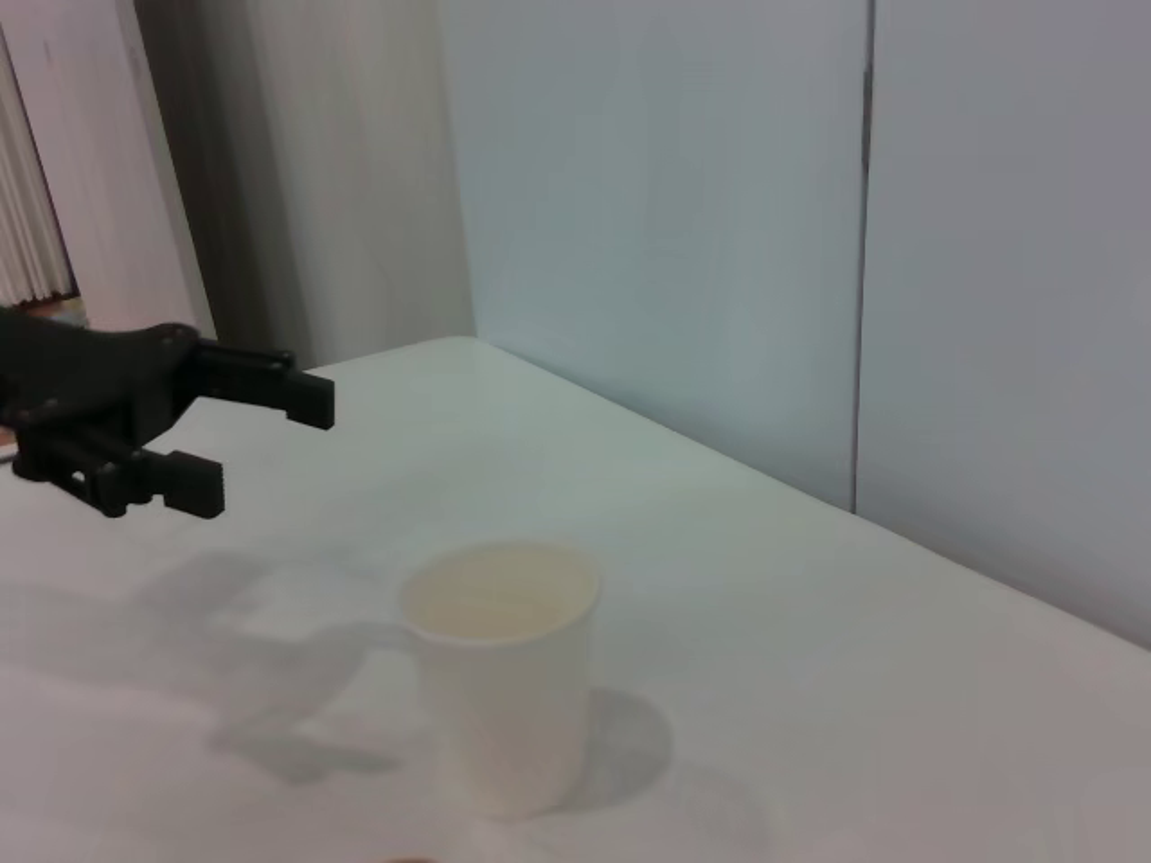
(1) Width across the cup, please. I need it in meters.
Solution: 0.060
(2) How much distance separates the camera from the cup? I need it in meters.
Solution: 0.368
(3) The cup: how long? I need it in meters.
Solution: 0.099
